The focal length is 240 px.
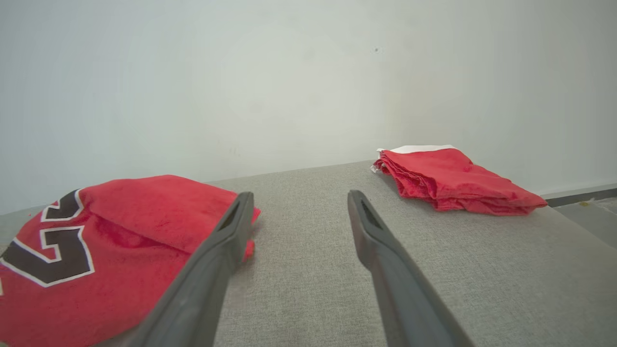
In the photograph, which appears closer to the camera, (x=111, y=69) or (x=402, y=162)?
(x=402, y=162)

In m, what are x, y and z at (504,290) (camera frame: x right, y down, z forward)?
(0.172, 0.088, 0.199)

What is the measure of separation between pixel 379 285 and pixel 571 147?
0.981m

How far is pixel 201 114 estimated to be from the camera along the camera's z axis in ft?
1.898

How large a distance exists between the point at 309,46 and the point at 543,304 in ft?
1.896

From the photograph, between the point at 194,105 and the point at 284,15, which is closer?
the point at 284,15

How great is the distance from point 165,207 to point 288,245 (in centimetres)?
13.0

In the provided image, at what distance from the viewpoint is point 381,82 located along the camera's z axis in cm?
56.9

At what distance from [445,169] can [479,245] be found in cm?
12.5

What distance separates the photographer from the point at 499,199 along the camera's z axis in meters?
0.270

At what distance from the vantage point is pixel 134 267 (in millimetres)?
199

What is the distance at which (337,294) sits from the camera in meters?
0.212

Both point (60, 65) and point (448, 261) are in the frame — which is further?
point (60, 65)

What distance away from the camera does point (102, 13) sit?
47.6 cm

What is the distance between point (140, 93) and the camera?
0.549 metres

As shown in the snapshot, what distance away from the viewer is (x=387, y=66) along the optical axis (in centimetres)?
55.4

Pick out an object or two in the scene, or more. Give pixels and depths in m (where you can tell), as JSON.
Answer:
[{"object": "dark skirting", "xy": [578, 197]}, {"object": "folded garment", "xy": [448, 180], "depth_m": 0.272}]

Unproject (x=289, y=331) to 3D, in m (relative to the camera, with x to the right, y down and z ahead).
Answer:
(-0.015, 0.115, 0.190)
